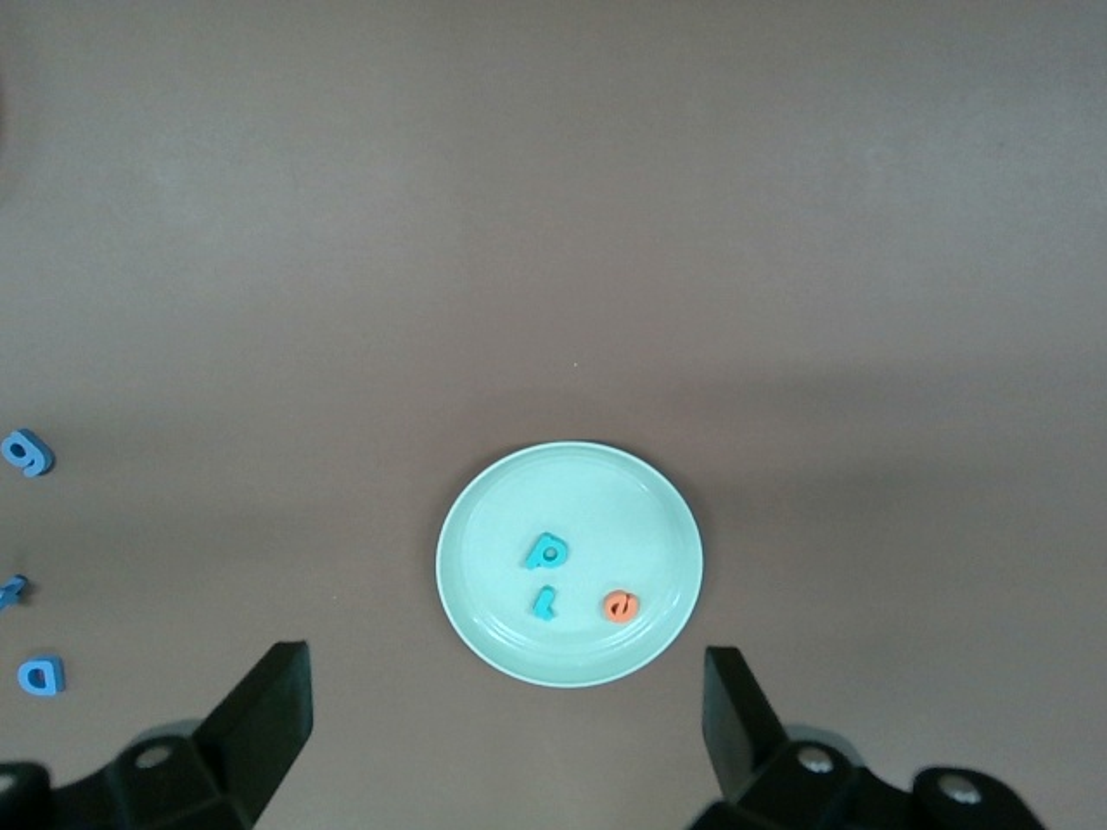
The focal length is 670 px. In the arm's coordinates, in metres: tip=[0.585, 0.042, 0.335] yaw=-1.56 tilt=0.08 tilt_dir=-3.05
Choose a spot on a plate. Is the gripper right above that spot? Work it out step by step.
Plate: at (571, 535)
Spot straight below the gripper: (534, 410)
Gap right in the picture: about 0.026 m
Gap up in the picture: about -0.097 m
Picture right, in the arm's axes = (cos(yaw), sin(yaw)) = (cos(-1.56), sin(-1.56)) = (0.011, -1.000)
Picture up, in the arm's axes = (-sin(yaw), cos(yaw)) = (1.000, 0.011)
Move = gap right * picture right + gap up * picture up = 0.026 * (0.011, -1.000) + (-0.097) * (1.000, 0.011) = (-0.097, -0.027) m
Goal = tip + move = (0.585, 0.042) + (-0.097, -0.027) = (0.488, 0.015) m
Length of the move = sqrt((-0.097)^2 + (-0.027)^2) = 0.101 m
Lined up (within 0.02 m)? 0.101 >= 0.02, so no
